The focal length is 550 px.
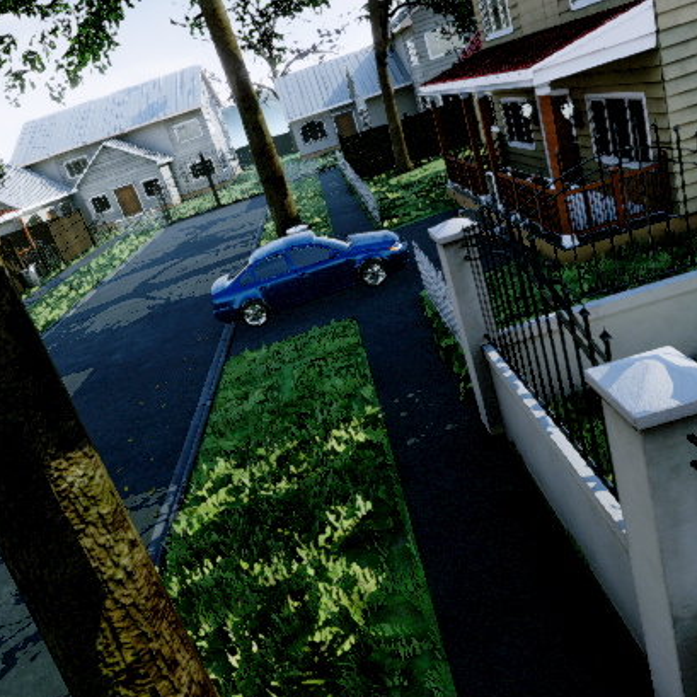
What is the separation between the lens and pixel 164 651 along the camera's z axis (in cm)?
281

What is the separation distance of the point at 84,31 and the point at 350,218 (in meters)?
11.4

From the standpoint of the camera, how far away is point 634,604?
3957mm

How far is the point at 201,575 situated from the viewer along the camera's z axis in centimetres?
596

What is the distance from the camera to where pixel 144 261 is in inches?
929

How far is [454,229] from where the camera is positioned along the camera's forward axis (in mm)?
5475

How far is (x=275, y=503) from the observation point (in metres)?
6.46

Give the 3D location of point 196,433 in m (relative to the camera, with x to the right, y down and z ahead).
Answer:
(-2.40, 1.27, 8.67)

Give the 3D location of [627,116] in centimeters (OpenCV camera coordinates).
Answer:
(502, -423, 963)

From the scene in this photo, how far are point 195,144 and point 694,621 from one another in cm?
4220

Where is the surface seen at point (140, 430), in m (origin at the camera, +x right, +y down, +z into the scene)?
(-3.57, 1.33, 9.39)

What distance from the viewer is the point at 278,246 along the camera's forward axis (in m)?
11.9

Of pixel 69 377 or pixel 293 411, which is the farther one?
pixel 69 377

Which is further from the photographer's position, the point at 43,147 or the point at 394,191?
the point at 43,147

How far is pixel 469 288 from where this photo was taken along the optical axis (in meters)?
5.75

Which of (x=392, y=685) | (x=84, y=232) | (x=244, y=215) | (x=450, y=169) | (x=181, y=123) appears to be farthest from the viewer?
(x=181, y=123)

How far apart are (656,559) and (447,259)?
11.0 feet

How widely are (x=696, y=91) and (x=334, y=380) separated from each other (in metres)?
7.31

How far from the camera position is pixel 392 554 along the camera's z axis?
5.48m

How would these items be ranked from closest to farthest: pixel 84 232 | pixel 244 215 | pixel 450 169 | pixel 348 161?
pixel 450 169
pixel 348 161
pixel 244 215
pixel 84 232

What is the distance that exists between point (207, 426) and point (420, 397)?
3.52 m

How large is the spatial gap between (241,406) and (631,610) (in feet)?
19.9

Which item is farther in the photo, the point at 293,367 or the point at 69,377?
the point at 69,377
